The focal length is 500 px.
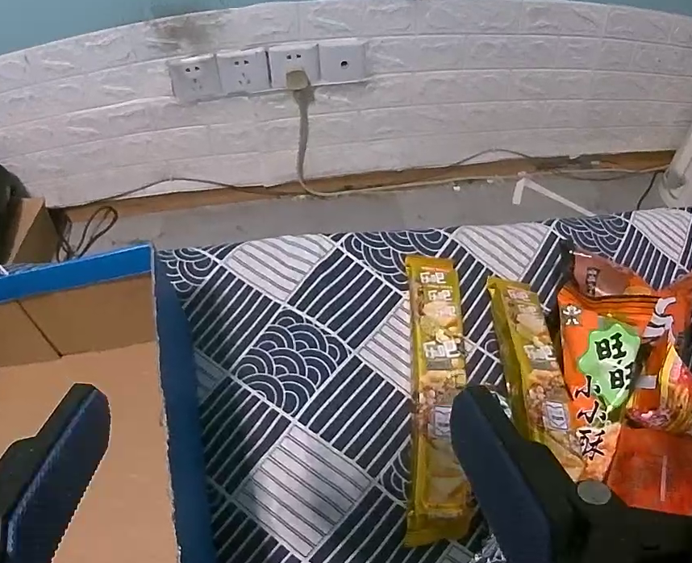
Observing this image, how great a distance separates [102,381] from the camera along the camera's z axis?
380 millimetres

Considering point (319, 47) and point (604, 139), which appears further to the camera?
point (604, 139)

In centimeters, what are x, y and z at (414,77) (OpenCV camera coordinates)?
(13.3, -36.9, 85.0)

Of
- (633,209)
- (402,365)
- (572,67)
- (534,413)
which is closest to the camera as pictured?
(534,413)

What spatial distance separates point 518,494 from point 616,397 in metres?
0.278

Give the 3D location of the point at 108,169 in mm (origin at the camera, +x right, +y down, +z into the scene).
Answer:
(-475, -224, 898)

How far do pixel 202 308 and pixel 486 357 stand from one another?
24.9cm

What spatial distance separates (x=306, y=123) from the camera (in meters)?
0.897

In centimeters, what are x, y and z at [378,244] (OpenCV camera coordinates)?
(2.9, -3.3, 44.4)

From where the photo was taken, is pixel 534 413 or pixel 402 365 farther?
pixel 402 365

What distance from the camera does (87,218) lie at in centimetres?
97.4

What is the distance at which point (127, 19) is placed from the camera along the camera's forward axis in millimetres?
663

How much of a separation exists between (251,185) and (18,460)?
0.966 m

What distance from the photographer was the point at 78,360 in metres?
0.389

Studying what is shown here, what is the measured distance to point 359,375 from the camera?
376 millimetres

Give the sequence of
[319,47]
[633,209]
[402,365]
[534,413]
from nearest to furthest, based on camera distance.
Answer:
[534,413], [402,365], [319,47], [633,209]

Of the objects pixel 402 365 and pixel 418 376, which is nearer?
pixel 418 376

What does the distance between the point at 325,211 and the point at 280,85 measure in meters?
0.282

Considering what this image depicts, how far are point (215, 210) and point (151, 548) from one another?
0.792 meters

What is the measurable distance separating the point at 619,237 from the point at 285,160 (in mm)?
672

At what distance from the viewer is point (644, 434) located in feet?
1.013

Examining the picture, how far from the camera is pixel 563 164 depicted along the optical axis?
1.071m

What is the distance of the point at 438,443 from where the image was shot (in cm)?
32.6
